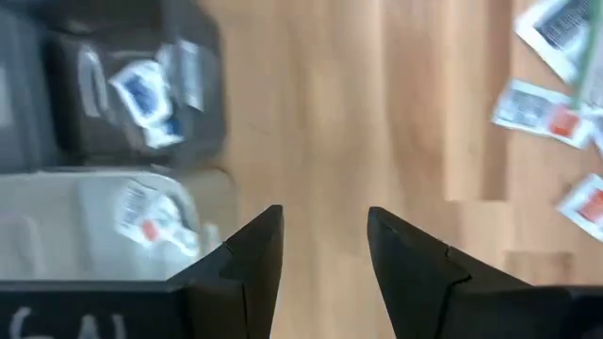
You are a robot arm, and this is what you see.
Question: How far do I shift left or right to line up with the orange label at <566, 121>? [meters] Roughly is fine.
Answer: right: 0.18 meters

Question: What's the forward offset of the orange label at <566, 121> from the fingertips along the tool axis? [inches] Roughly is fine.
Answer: 5 inches

